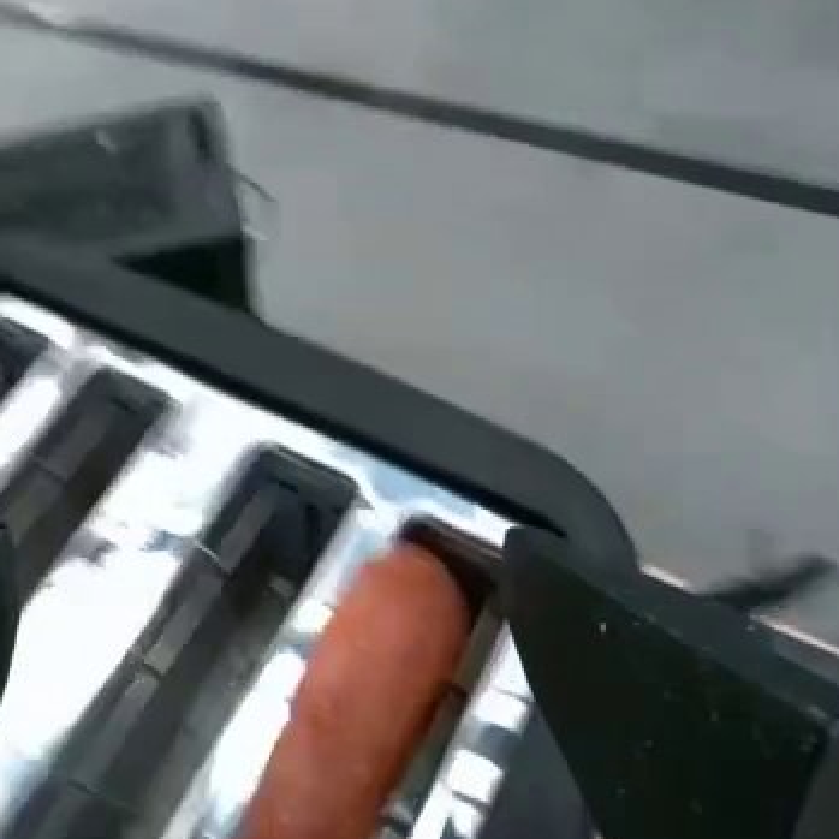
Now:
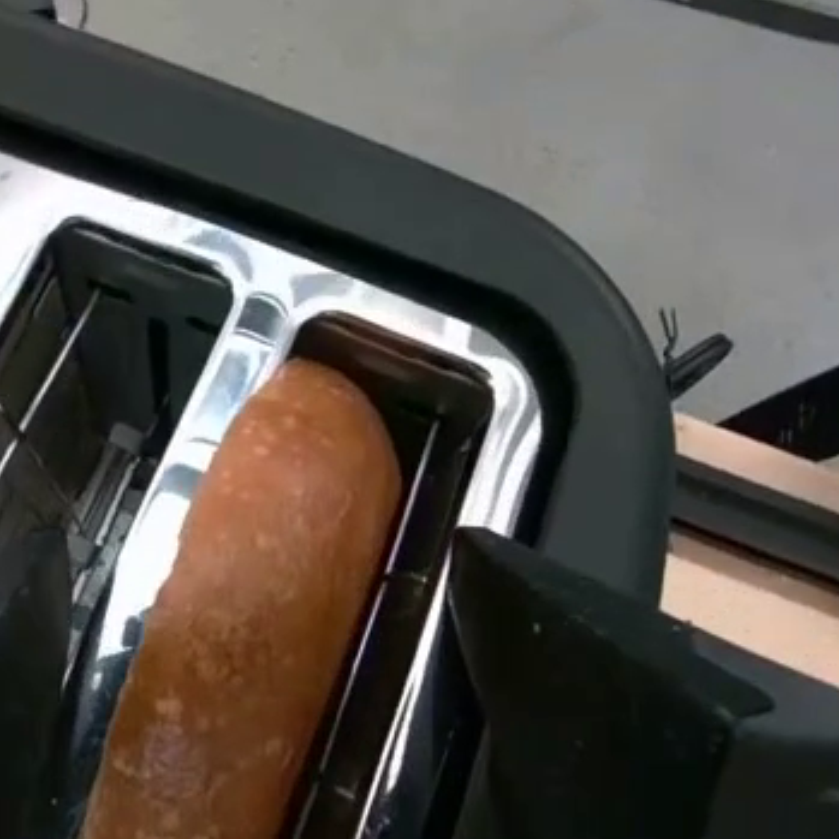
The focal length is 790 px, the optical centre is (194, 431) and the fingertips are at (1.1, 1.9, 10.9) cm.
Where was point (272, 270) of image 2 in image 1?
[387, 481]
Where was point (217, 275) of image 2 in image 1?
[351, 481]
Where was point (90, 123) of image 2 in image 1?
[279, 384]
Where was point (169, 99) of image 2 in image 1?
[327, 371]
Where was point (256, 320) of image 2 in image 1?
[374, 513]
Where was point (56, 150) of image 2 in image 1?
[256, 398]
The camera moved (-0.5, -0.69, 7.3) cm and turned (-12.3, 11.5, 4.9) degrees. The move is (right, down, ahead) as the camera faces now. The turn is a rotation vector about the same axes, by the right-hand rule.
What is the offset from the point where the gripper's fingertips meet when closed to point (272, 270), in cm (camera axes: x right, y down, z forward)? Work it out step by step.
In image 1: (387, 481)
Lens distortion: small
Corrected for the turn = (387, 481) rotated by (12.3, -11.5, -4.9) degrees = (222, 301)
Disparity in x = 222 - 272 = -50 px
Pixels from centre = 222 - 194 = 28 px
Depth = (focal length * move right - pixels from centre * move ahead) / disparity = (790 * (-0.5) - 28 * 7.3) / (-50) = (-395 - 204.4) / (-50) = -599.4 / (-50) = 12.0 cm
Right of the camera = (x - centre x) * depth / focal length = (272 - 194) * 12.0 / 790 = 1.2 cm
Down from the camera = (y - centre y) * depth / focal length = (270 - 431) * 12.0 / 790 = -2.4 cm
From the fingertips = (right, down, depth) - fingertips = (1.2, -2.4, 12.0) - (1.1, 1.9, 10.9) = (0.1, -4.3, 1.1) cm
Would closing now pinch that exact spot? no
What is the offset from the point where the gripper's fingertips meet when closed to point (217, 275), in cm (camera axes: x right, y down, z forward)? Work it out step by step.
In image 1: (351, 481)
Lens distortion: small
Corrected for the turn = (351, 481) rotated by (12.3, -11.5, -4.9) degrees = (187, 304)
Disparity in x = 187 - 217 = -30 px
Pixels from centre = 187 - 194 = -7 px
Depth = (focal length * move right - pixels from centre * move ahead) / disparity = (790 * (-0.5) - (-7) * 7.3) / (-30) = (-395 - (-51.1)) / (-30) = -343.9 / (-30) = 11.5 cm
Right of the camera = (x - centre x) * depth / focal length = (217 - 194) * 11.5 / 790 = 0.3 cm
Down from the camera = (y - centre y) * depth / focal length = (275 - 431) * 11.5 / 790 = -2.3 cm
From the fingertips = (right, down, depth) - fingertips = (0.3, -2.3, 11.5) - (1.1, 1.9, 10.9) = (-0.8, -4.2, 0.6) cm
Would closing now pinch that exact spot? no
